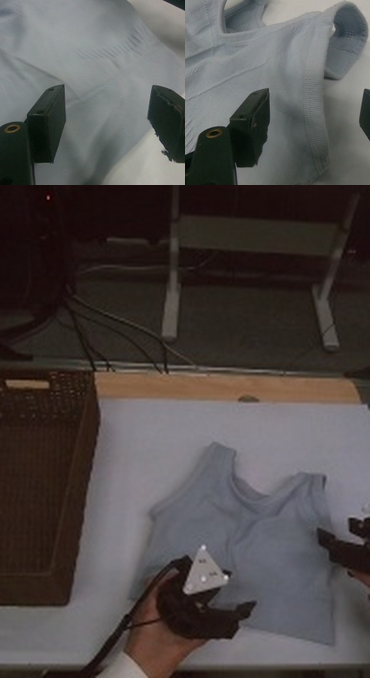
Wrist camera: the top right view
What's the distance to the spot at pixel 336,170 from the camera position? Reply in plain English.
The distance from the camera to the spot at pixel 336,170 is 13.6 centimeters.

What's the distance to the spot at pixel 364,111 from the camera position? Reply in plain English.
The distance from the camera to the spot at pixel 364,111 is 8.9 centimeters.

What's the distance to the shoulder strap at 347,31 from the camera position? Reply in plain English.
The distance from the camera to the shoulder strap at 347,31 is 18.1 centimeters.

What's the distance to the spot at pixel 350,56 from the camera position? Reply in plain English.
The distance from the camera to the spot at pixel 350,56 is 18.5 centimeters.

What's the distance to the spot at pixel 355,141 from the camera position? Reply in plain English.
The distance from the camera to the spot at pixel 355,141 is 14.4 centimeters.

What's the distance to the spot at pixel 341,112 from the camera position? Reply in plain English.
The distance from the camera to the spot at pixel 341,112 is 15.9 centimeters.

